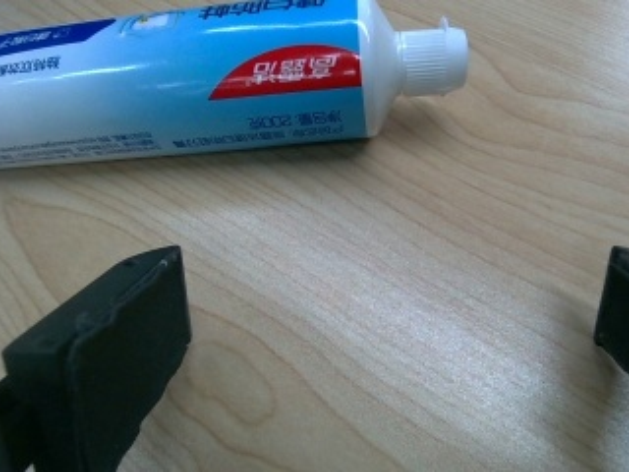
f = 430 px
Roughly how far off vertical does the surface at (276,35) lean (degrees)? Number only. 66
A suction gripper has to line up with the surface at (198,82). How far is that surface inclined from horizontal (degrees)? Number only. 45
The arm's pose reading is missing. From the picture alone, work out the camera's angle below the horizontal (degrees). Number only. 61
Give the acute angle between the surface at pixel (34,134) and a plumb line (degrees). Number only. 20
